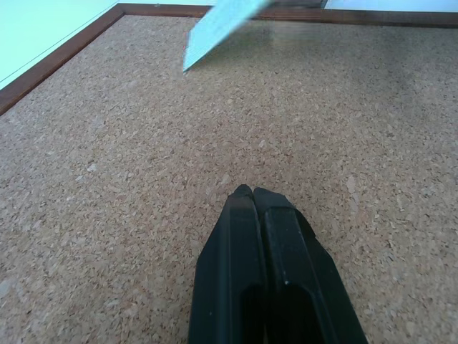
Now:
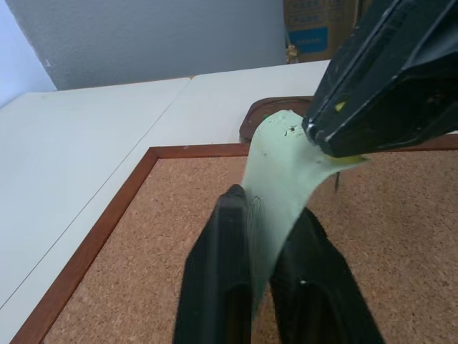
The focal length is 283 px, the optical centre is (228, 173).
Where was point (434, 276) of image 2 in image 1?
[381, 129]
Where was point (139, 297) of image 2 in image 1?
[68, 122]
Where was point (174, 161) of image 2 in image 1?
[141, 17]
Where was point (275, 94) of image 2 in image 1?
out of view
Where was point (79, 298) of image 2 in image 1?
[6, 119]
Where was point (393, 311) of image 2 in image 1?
[327, 152]
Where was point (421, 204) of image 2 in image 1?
[394, 71]
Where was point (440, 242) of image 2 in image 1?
[400, 103]
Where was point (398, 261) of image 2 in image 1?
[349, 113]
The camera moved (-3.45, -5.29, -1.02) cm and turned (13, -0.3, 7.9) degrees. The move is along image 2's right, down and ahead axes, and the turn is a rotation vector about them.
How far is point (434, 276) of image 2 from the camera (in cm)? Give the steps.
In image 1: (381, 129)
Lens distortion: small
With the camera's turn undone = (381, 129) rotated by (-13, 0.3, -7.9) degrees = (377, 173)
Parallax in y = 173 − 276 = -103 px
Pixels from centre = 173 − 173 = 0 px
Depth = (focal length × move down − pixels from centre × move ahead) ÷ parallax = (283 × (-5.29) − 0 × (-1.02)) ÷ (-103) = (-1497.07 − 0) ÷ (-103) = -1497.07 ÷ (-103) = 14.5 cm
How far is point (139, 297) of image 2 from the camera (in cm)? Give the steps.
In image 1: (68, 122)
Lens distortion: small
With the camera's turn undone = (68, 122) rotated by (-13, 0.3, -7.9) degrees = (70, 209)
Parallax in y = 209 − 297 = -88 px
Pixels from centre = 209 − 173 = 36 px
Depth = (focal length × move down − pixels from centre × move ahead) ÷ parallax = (283 × (-5.29) − 36 × (-1.02)) ÷ (-88) = (-1497.07 − (-36.72)) ÷ (-88) = -1460.35 ÷ (-88) = 16.6 cm
